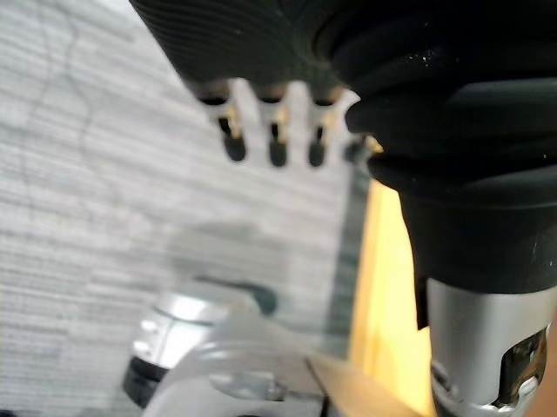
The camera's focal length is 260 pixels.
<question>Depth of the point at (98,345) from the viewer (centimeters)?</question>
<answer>It's 45.7 centimeters away.</answer>
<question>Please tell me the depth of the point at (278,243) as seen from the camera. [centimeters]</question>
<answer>That's 61.4 centimeters.</answer>
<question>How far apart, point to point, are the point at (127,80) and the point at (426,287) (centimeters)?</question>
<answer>Close to 66.0 centimeters.</answer>
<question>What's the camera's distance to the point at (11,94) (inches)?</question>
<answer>Estimated at 17.8 inches.</answer>
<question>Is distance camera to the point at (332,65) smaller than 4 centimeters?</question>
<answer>No</answer>
